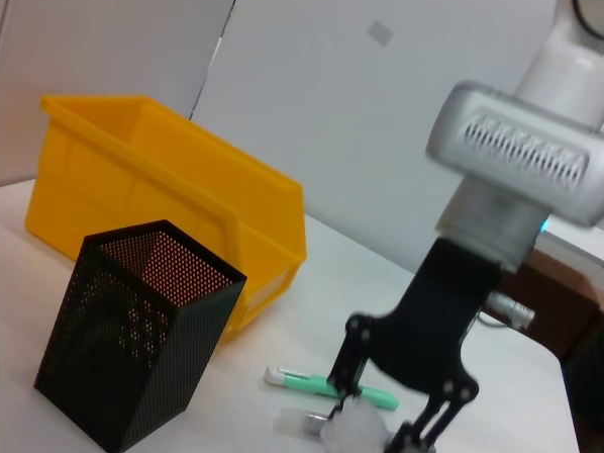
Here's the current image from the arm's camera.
Comparing the spot at (40, 118) and the spot at (79, 298), the more distant object is the spot at (40, 118).
The Euclidean distance from the spot at (194, 117) to the spot at (301, 371) measures 51.6 centimetres.
The depth of the spot at (194, 117) is 91.9 centimetres.
As the crow flies, the spot at (122, 272) to the spot at (79, 298) is 3.7 centimetres.
Of the two, the spot at (301, 371) and the spot at (600, 345), the farther is the spot at (600, 345).
The spot at (122, 272) sits 33.1 centimetres from the camera.
